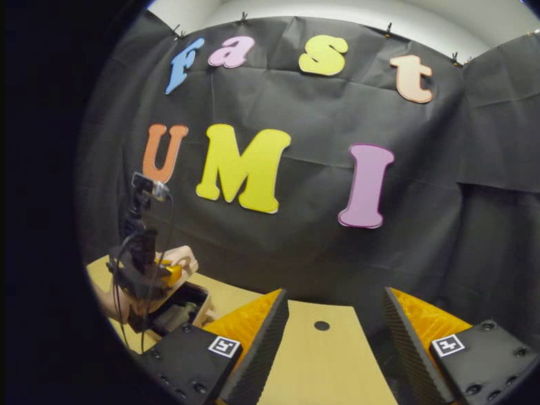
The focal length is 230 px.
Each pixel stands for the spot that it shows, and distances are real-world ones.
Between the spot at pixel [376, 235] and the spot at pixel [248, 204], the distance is 0.495 m.
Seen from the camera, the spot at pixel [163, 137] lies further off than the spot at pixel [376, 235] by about 0.144 m.
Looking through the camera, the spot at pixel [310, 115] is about 0.771 m away.
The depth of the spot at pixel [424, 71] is 0.677 m.
